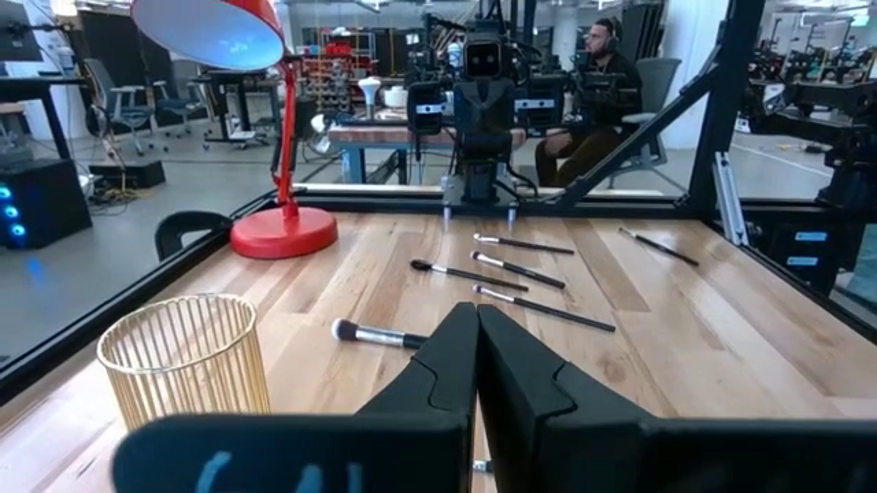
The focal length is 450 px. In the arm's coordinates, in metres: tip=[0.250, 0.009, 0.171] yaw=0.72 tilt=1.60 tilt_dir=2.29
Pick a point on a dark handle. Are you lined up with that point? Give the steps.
Dark handle: pixel (522, 301)
Spot straight below the gripper: below the picture
Offset right in the picture ≈ 0.075 m
Offset up in the picture ≈ 0.336 m
Picture right, in the arm's axes = (cos(yaw), sin(yaw)) = (cos(0.72), sin(0.72)) = (0.752, 0.659)
Picture up, in the arm's axes = (-sin(yaw), cos(yaw)) = (-0.659, 0.752)
Move = offset right * picture right + offset up * picture up = 0.075 * (0.752, 0.659) + 0.336 * (-0.659, 0.752) = (-0.165, 0.302) m
Goal = tip + move = (0.250, 0.009) + (-0.165, 0.302) = (0.085, 0.311) m
Length of the move = sqrt((-0.165)^2 + 0.302^2) = 0.344 m
Lined up (within 0.02 m)? 0.344 >= 0.02, so no
